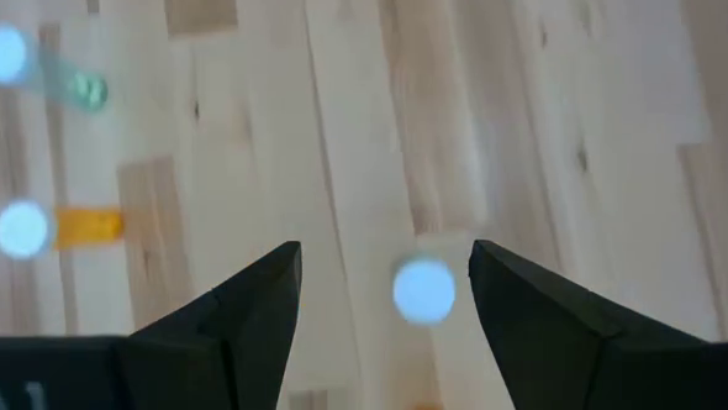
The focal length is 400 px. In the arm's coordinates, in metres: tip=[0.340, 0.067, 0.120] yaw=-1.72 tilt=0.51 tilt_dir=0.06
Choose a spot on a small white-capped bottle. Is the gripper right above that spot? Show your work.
Small white-capped bottle: pixel (423, 289)
Where the gripper would land: (394, 249)
Gap right in the image ≈ 0.014 m
Gap up in the image ≈ -0.016 m
Image right, in the arm's axes = (cos(yaw), sin(yaw)) = (cos(-1.72), sin(-1.72)) = (-0.149, -0.989)
Image up, in the arm's axes = (-sin(yaw), cos(yaw)) = (0.989, -0.149)
Move = gap right × image right + gap up × image up = 0.014 × (-0.149, -0.989) + (-0.016) × (0.989, -0.149) = (-0.018, -0.011) m
Goal = tip + move = (0.340, 0.067) + (-0.018, -0.011) = (0.322, 0.056) m
Distance to move = √((-0.018)² + (-0.011)²) = 0.021 m
Lined up (within 0.02 m)? 0.021 ≥ 0.02, so no
